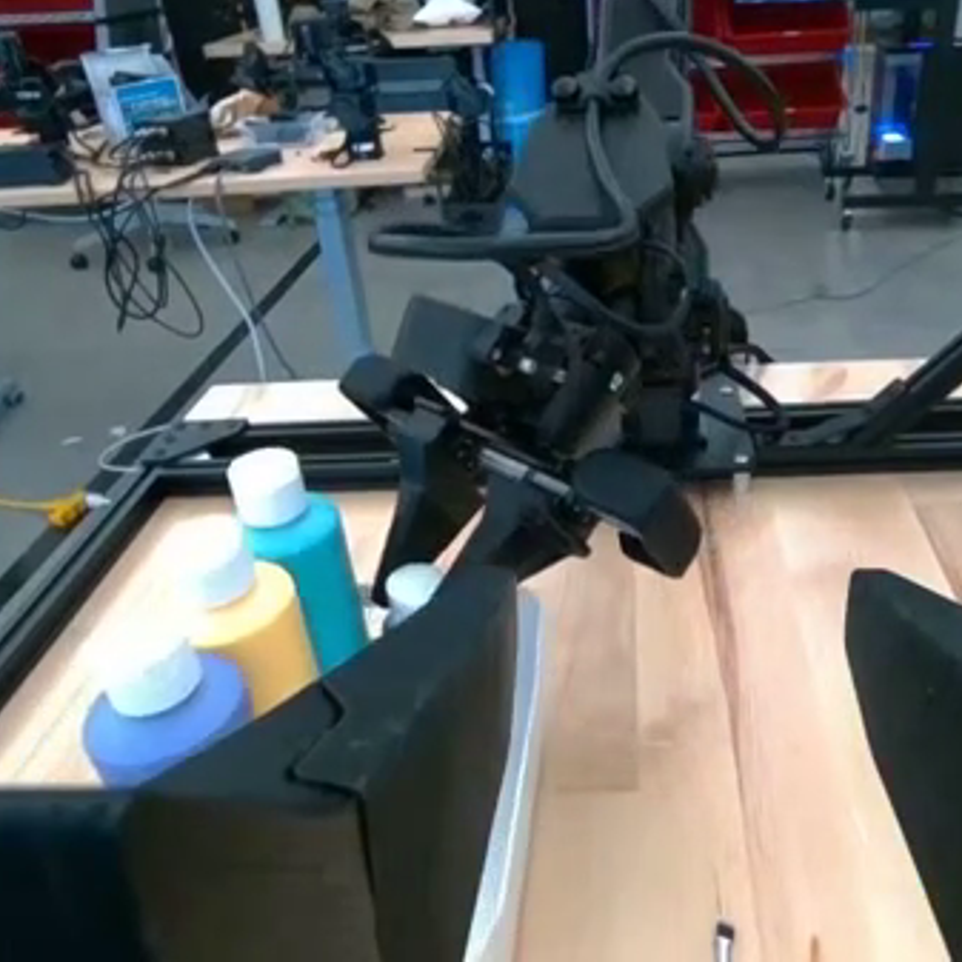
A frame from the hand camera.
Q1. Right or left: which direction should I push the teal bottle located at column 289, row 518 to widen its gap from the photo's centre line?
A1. left

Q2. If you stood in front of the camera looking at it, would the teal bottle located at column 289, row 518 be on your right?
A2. yes

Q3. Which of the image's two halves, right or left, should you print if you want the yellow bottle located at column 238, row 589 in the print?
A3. left

